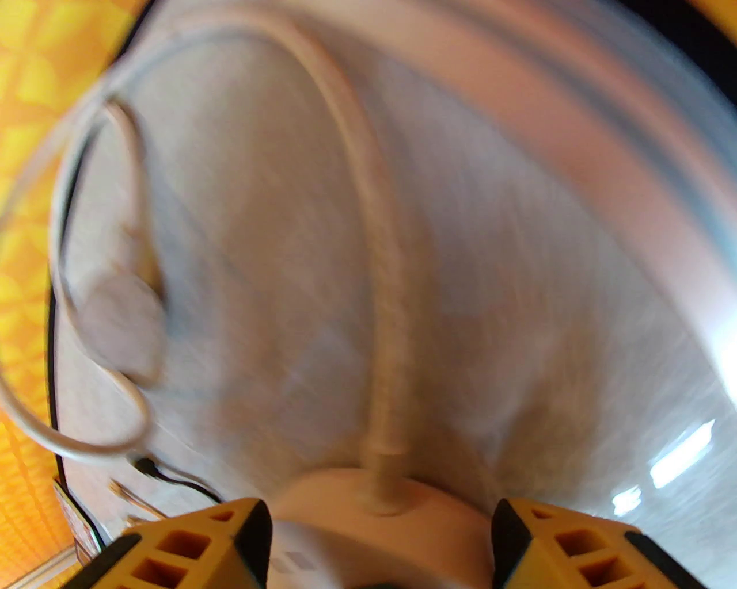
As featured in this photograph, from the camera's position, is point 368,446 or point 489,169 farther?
point 368,446

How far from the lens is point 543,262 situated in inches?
2.94

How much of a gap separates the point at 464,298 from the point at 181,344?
101mm

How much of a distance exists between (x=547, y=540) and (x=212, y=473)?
0.424 ft

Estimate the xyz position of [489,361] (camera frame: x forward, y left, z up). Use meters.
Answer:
(0.085, -0.027, -0.010)

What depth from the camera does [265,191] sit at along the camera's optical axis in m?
0.10

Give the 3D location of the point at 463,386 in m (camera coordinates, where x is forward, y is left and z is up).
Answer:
(0.089, -0.022, -0.017)

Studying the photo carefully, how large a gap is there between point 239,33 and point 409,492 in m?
0.14

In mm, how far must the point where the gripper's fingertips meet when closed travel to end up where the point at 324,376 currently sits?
38

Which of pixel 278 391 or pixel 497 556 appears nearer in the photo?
pixel 497 556

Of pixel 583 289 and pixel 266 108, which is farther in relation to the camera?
pixel 266 108

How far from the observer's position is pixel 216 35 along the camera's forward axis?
93 millimetres

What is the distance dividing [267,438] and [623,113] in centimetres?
13.6

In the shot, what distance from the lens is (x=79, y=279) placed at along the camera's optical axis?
0.16 meters

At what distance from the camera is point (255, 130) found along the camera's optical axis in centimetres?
9.5

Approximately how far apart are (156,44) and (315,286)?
12.6 centimetres

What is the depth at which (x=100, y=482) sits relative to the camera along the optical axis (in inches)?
8.82

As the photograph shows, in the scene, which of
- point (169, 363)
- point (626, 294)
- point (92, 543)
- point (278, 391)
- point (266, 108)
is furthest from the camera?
point (92, 543)

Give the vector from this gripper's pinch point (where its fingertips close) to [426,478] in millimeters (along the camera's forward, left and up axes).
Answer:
(9, -13, 4)

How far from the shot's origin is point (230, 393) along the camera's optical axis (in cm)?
12.2

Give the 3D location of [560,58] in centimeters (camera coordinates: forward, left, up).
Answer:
(6.2, -4.2, 5.7)

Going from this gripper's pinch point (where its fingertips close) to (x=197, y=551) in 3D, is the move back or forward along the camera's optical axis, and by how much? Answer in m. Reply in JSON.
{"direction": "back", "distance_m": 0.021}

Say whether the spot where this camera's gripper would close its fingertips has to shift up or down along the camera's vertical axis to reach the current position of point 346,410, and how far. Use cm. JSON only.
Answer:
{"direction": "up", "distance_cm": 2.3}

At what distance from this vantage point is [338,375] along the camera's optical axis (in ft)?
0.33

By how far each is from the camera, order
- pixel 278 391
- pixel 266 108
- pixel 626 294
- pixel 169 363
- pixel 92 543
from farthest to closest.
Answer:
pixel 92 543 → pixel 169 363 → pixel 278 391 → pixel 266 108 → pixel 626 294

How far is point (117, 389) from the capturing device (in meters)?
0.16

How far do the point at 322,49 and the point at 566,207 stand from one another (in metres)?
0.07
